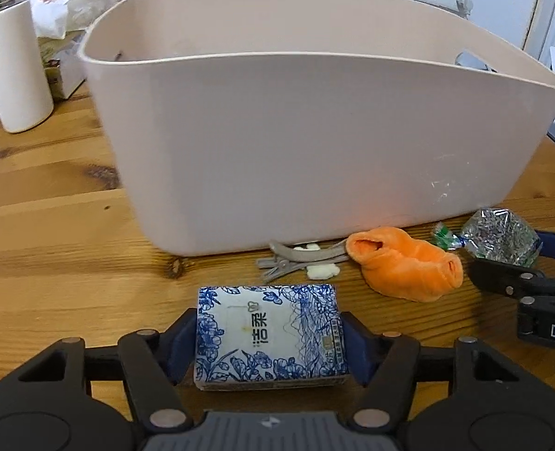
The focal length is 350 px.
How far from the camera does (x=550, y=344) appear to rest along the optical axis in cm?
11.4

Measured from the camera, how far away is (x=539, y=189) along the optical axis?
10.83 inches

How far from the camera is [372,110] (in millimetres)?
129

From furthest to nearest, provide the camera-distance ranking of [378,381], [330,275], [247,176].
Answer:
[330,275], [247,176], [378,381]

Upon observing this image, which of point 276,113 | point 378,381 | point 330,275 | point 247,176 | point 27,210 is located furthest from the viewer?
point 27,210

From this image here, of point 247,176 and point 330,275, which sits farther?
point 330,275

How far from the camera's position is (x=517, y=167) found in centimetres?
19.4

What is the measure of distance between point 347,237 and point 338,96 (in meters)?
0.086

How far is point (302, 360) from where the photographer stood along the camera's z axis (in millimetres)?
130

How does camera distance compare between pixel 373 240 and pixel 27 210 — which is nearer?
pixel 373 240

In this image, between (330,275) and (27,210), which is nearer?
(330,275)

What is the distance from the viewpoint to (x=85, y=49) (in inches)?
4.42

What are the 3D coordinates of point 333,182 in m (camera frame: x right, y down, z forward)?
(0.026, -0.020, 0.158)

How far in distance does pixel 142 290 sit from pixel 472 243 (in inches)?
7.67

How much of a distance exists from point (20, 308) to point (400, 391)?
0.199 meters

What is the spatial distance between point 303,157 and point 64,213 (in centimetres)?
17.5

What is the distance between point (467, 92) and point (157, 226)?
160 millimetres

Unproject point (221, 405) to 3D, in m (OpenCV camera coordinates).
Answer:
(-0.024, 0.077, 0.133)

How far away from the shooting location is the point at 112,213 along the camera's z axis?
213 mm

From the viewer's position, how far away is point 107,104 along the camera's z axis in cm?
11.3

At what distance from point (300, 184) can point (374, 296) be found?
3.02 inches

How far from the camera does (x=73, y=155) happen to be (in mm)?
258

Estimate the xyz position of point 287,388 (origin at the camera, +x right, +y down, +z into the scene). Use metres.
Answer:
(0.005, 0.072, 0.141)
